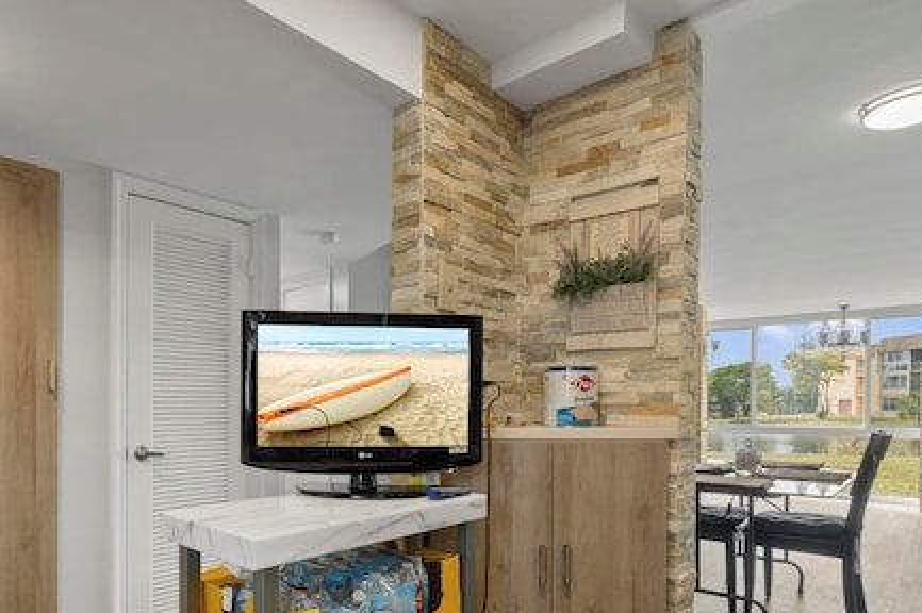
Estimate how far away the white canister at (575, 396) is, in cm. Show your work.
Edge pixels: (571, 365), (571, 426)
Physical size: about 22.7 cm
Size in pixels = 426 - 365 = 61 px
Focal length: about 590 px
Distance from the camera = focal length * physical size / size in pixels = 590 * 22.7 / 61 = 219.6 cm
